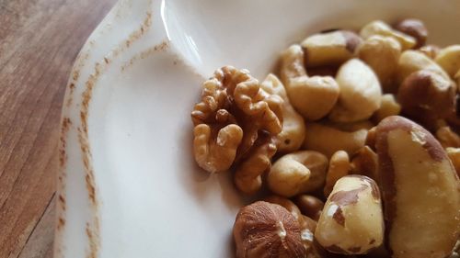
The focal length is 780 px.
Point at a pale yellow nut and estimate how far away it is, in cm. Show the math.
Position in the image: (351, 217)
Edges: (341, 252), (363, 176)
Size in the image = √((363 − 341)² + (252 − 176)²) = 79 px
Real size ≈ 1.8 cm
Depth = focal length × real size ÷ size in the image = 780 × 1.8 ÷ 79 = 17.8 cm
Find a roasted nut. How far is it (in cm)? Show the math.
Position in the image: (232, 118)
Edges: (204, 169), (254, 79)
Size in the image = √((254 − 204)² + (169 − 79)²) = 103 px
Real size ≈ 2.4 cm
Depth = focal length × real size ÷ size in the image = 780 × 2.4 ÷ 103 = 18.2 cm
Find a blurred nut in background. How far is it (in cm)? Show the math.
Position in the image: (356, 93)
Edges: (350, 121), (362, 61)
Size in the image = √((362 − 350)² + (121 − 61)²) = 61 px
Real size ≈ 1.6 cm
Depth = focal length × real size ÷ size in the image = 780 × 1.6 ÷ 61 = 20.5 cm
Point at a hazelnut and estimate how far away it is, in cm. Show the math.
Position in the image: (427, 96)
Edges: (399, 89), (454, 104)
Size in the image = √((454 − 399)² + (104 − 89)²) = 57 px
Real size ≈ 1.5 cm
Depth = focal length × real size ÷ size in the image = 780 × 1.5 ÷ 57 = 20.5 cm
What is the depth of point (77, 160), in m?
0.160
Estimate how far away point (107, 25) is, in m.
0.176
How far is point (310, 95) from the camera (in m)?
0.199
